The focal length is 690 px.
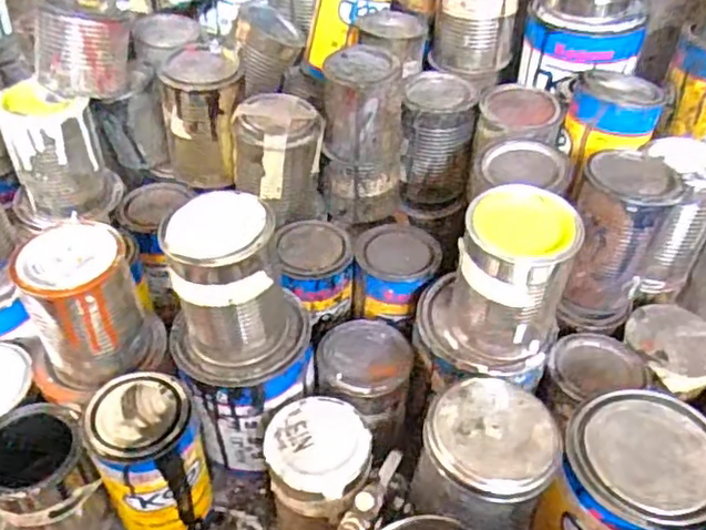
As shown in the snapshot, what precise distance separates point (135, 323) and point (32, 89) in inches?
9.53

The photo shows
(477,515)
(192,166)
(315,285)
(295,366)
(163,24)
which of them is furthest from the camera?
(163,24)

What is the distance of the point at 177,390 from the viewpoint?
0.471m

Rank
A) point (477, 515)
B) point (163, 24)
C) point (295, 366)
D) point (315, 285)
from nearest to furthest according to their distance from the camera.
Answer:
1. point (477, 515)
2. point (295, 366)
3. point (315, 285)
4. point (163, 24)

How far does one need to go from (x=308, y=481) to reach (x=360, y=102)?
0.989 feet

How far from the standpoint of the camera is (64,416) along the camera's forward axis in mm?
499

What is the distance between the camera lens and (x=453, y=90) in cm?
63.8

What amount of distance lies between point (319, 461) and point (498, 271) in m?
0.178

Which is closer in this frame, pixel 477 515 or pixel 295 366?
pixel 477 515

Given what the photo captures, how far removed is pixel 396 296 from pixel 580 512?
21.4cm

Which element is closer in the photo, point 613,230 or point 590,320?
point 613,230

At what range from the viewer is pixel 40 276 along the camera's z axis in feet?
1.508

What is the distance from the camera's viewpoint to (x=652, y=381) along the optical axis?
52.8 cm

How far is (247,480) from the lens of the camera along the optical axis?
56.7 cm

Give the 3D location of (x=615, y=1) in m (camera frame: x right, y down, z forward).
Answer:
(0.225, -0.226, 0.598)

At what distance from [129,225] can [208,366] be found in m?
0.184

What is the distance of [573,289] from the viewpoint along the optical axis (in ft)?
1.827

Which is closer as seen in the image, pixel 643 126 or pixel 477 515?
pixel 477 515

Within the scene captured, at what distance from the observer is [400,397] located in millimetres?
533

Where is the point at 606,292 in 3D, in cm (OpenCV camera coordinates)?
(20.2, 2.2, 54.9)

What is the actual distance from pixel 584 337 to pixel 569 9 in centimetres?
28.9

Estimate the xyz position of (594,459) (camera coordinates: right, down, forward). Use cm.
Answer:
(15.5, 12.5, 44.0)

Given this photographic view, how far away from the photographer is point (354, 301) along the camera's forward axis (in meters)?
0.607
